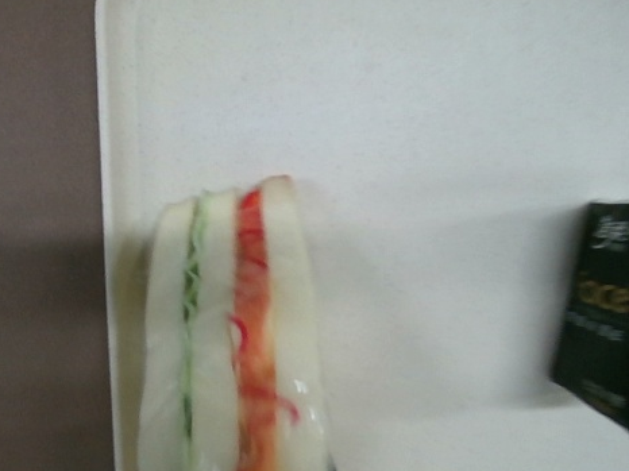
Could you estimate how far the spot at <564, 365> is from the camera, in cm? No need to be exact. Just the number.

20

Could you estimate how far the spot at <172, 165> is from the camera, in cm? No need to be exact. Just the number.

19

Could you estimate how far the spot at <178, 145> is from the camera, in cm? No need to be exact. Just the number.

19

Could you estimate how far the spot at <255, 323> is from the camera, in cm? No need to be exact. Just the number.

13

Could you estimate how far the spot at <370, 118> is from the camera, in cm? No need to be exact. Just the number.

20

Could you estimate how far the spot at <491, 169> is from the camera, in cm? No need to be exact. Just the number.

20

